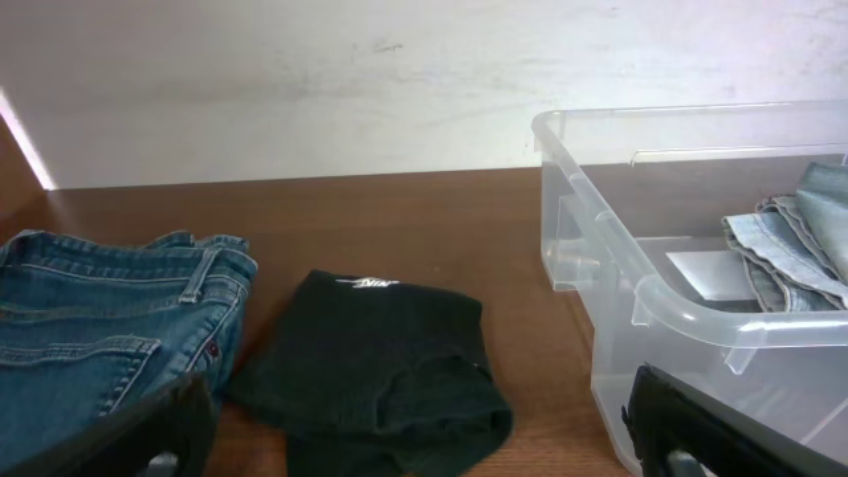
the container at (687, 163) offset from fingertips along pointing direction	32 centimeters
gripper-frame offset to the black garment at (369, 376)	left 4 centimeters, then down 12 centimeters, then forward 13 centimeters
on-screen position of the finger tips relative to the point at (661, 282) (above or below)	below
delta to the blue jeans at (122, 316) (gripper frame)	left 23 centimeters, then down 12 centimeters, then forward 20 centimeters
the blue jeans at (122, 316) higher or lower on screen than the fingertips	higher
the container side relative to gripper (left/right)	right
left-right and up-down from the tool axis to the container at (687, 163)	right 24 centimeters, then down 4 centimeters
